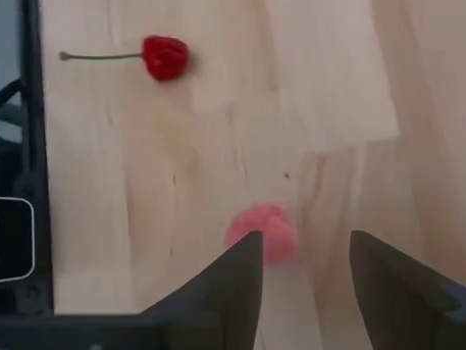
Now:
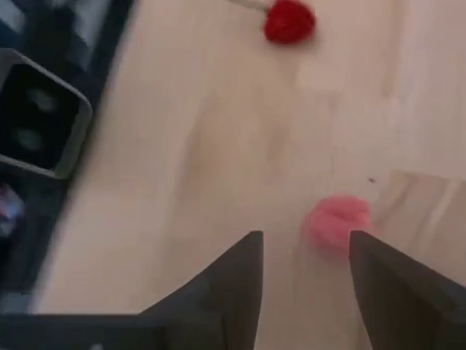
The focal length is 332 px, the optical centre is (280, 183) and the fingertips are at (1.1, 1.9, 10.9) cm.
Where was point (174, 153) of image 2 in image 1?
[117, 213]
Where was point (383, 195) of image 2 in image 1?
[302, 185]
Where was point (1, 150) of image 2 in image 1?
out of view
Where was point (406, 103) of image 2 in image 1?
[293, 89]
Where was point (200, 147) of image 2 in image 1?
[135, 197]
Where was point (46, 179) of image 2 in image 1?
[24, 280]
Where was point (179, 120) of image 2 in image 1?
[111, 182]
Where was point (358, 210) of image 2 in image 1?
[267, 216]
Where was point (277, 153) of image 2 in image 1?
[198, 180]
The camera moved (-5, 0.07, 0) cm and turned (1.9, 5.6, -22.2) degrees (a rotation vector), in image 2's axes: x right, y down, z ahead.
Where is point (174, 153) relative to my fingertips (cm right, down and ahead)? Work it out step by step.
Match in image 1: (117, 213)
Lens distortion: small
With the camera's turn undone = (117, 213) rotated by (-1.9, -5.6, 22.2) degrees = (74, 152)
Shift in x = 74 - 174 = -100 px
Pixels from centre = 74 - 280 = -206 px
Depth = (focal length * move right - pixels from centre * move ahead) / shift = (332 * (-5) - (-206) * 0) / (-100) = (-1660 - 0) / (-100) = -1660 / (-100) = 16.6 cm
Right of the camera = (x - centre x) * depth / focal length = (174 - 280) * 16.6 / 332 = -5.3 cm
Down from the camera = (y - centre y) * depth / focal length = (153 - 183) * 16.6 / 332 = -1.5 cm
Offset = (right, down, depth) - fingertips = (-5.3, -1.5, 16.6) - (1.1, 1.9, 10.9) = (-6.4, -3.4, 5.7) cm
Between the fingers? no
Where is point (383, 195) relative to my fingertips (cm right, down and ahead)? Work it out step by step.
Match in image 1: (302, 185)
Lens distortion: small
With the camera's turn undone = (302, 185) rotated by (-1.9, -5.6, 22.2) degrees = (266, 198)
Shift in x = 266 - 383 = -117 px
Pixels from centre = 266 - 280 = -14 px
Depth = (focal length * move right - pixels from centre * move ahead) / shift = (332 * (-5) - (-14) * 0) / (-117) = (-1660 - 0) / (-117) = -1660 / (-117) = 14.2 cm
Right of the camera = (x - centre x) * depth / focal length = (383 - 280) * 14.2 / 332 = 4.4 cm
Down from the camera = (y - centre y) * depth / focal length = (195 - 183) * 14.2 / 332 = 0.5 cm
Offset = (right, down, depth) - fingertips = (4.4, 0.5, 14.2) - (1.1, 1.9, 10.9) = (3.3, -1.4, 3.3) cm
Between the fingers? no
